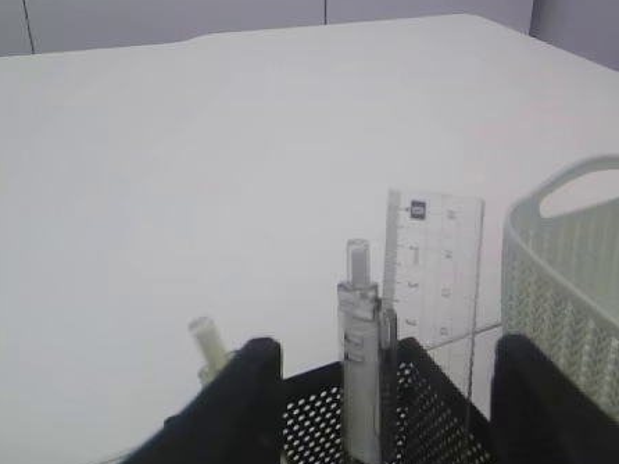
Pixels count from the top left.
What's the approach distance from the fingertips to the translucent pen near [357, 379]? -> About 4.7 centimetres.
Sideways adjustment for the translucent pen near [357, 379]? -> Left 0.7 centimetres.
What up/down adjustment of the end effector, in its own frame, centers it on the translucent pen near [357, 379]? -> Down 3.2 centimetres.
